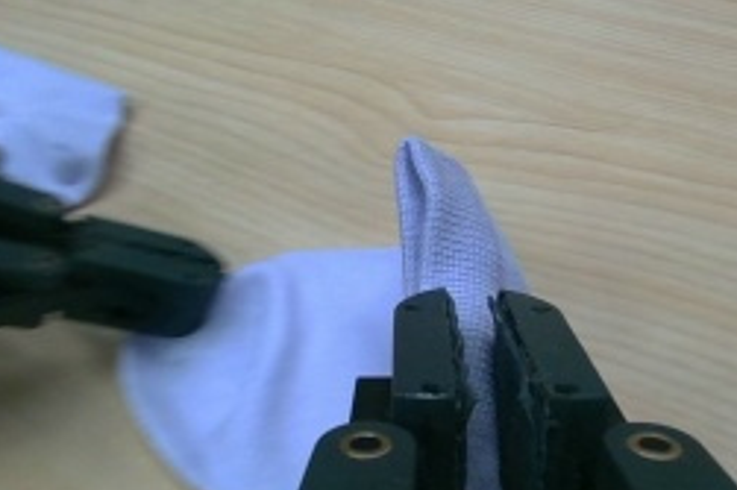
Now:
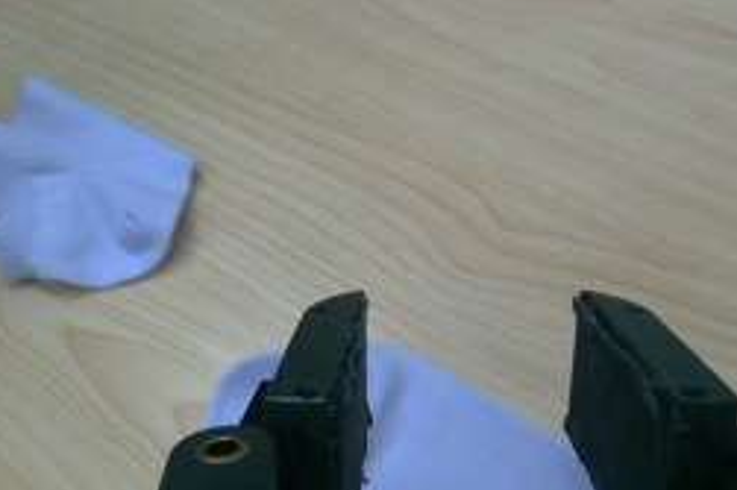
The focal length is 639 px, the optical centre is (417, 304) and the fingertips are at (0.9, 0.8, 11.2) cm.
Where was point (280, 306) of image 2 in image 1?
[211, 213]
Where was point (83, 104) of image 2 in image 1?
[9, 54]
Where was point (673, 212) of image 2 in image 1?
[596, 81]
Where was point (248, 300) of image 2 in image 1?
[180, 213]
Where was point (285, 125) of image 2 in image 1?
[211, 55]
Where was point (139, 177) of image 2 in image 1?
[68, 115]
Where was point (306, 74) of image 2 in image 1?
[232, 8]
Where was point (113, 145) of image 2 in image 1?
[41, 89]
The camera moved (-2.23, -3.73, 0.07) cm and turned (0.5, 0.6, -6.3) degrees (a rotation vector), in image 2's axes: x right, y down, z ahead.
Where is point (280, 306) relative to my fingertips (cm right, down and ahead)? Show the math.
Same point in image 1: (211, 213)
Lens distortion: small
Corrected for the turn = (211, 213) rotated by (-0.5, -0.6, 6.3) degrees = (215, 196)
Disparity in y = 196 − 306 = -110 px
Pixels from centre = 196 − 304 = -108 px
Depth = (focal length × move down − pixels from centre × move ahead) / disparity = (639 × (-3.73) − (-108) × 0.07) / (-110) = (-2383.47 − (-7.56)) / (-110) = -2375.91 / (-110) = 21.6 cm
Right of the camera = (x − centre x) × depth / focal length = (280 − 417) × 21.6 / 639 = -4.6 cm
Down from the camera = (y − centre y) × depth / focal length = (306 − 304) × 21.6 / 639 = 0.1 cm
From the fingertips = (right, down, depth) − fingertips = (-4.6, 0.1, 21.6) − (0.9, 0.8, 11.2) = (-5.5, -0.7, 10.4) cm
Would closing now pinch that exact spot? no
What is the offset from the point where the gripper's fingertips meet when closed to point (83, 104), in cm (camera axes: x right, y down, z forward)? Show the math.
Same point in image 1: (9, 54)
Lens distortion: small
Corrected for the turn = (9, 54) rotated by (-0.5, -0.6, 6.3) degrees = (31, 15)
Disparity in y = 15 − 104 = -89 px
Pixels from centre = 15 − 304 = -289 px
Depth = (focal length × move down − pixels from centre × move ahead) / disparity = (639 × (-3.73) − (-289) × 0.07) / (-89) = (-2383.47 − (-20.23)) / (-89) = -2363.24 / (-89) = 26.6 cm
Right of the camera ≈ -14.1 cm
Down from the camera ≈ -8.4 cm
From the fingertips = (right, down, depth) − fingertips = (-14.1, -8.4, 26.6) − (0.9, 0.8, 11.2) = (-15.0, -9.2, 15.4) cm
Would closing now pinch that exact spot? no
